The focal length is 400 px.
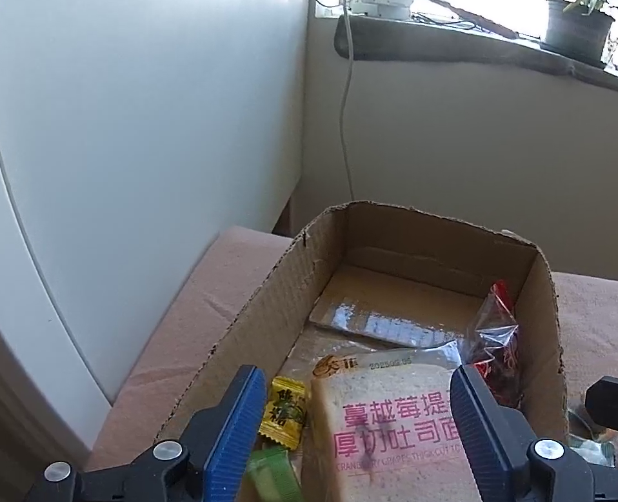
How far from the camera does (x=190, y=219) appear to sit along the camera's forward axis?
33.9 centimetres

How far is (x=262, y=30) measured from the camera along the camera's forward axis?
425 mm

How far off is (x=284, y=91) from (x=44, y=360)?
0.510 meters

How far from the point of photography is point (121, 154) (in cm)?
22.5

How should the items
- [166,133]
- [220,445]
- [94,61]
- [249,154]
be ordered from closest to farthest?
1. [220,445]
2. [94,61]
3. [166,133]
4. [249,154]

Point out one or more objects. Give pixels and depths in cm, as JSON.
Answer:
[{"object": "cardboard box", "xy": [551, 293], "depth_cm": 21.9}, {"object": "pink cloth", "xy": [611, 305], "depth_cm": 29.7}, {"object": "green candy", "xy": [277, 486], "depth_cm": 17.2}, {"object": "yellow candy", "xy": [288, 413], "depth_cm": 21.1}]

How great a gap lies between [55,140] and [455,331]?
0.933 ft

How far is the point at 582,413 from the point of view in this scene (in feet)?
0.662

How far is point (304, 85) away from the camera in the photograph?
0.683 metres

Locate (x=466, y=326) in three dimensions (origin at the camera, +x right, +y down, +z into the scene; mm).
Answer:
(118, 57, 279)

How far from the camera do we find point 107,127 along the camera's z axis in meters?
0.204

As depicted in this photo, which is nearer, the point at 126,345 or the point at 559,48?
the point at 126,345

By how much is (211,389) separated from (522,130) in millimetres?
692

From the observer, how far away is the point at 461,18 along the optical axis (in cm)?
91.0

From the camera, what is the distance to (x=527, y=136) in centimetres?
63.4

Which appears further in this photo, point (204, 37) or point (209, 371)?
point (204, 37)

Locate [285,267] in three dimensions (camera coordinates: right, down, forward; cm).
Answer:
(-1.5, 1.0, 25.2)

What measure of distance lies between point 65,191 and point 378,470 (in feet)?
0.676
